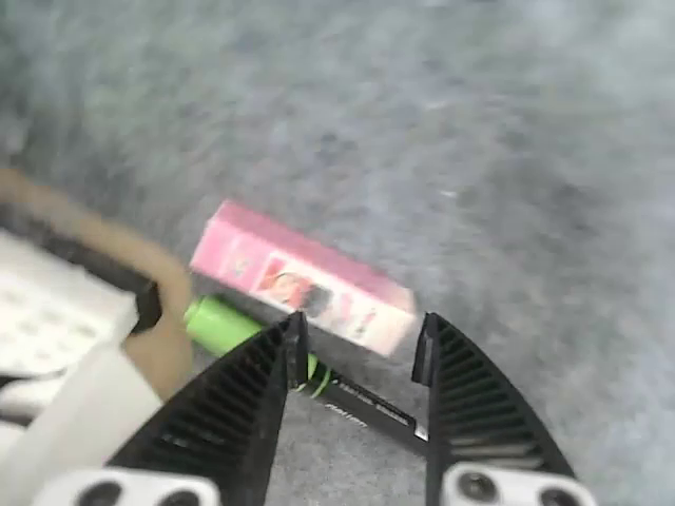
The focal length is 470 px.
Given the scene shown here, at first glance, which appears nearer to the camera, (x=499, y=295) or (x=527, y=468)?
(x=527, y=468)

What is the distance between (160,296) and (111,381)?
1.07 inches

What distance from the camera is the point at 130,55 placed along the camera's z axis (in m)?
0.115

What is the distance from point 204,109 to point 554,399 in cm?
14.1

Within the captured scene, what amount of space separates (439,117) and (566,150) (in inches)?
1.36

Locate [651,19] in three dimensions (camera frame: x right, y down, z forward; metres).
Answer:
(0.070, -0.054, 0.109)

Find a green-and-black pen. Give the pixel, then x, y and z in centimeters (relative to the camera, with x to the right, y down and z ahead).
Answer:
(228, 322), at (-3.7, 2.1, 14.6)

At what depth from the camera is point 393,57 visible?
114 mm

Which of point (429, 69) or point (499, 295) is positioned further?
point (499, 295)

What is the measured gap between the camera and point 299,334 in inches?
4.79

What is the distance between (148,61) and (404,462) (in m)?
0.153

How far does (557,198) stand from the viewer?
0.129 meters

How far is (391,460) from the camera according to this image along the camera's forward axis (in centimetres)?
17.4

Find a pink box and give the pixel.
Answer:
[306, 279]

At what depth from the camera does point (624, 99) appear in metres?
0.117

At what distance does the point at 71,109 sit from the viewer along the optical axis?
0.398 feet

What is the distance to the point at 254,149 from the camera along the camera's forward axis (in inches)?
4.91

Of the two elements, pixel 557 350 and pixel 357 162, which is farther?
pixel 557 350

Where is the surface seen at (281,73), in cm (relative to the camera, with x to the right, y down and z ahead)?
(-1.6, -4.4, 11.6)
